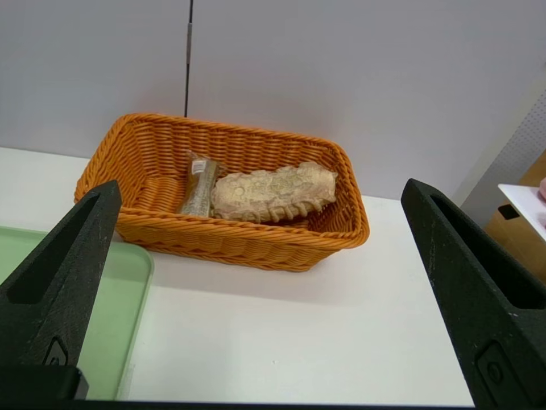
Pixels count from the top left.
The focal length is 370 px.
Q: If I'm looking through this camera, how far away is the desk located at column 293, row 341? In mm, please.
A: 365 mm, roughly.
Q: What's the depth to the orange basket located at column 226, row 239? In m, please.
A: That's 0.37 m.
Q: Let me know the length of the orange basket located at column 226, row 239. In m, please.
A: Probably 0.29 m.
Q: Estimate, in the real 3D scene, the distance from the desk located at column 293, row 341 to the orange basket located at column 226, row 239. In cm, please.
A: Roughly 12 cm.
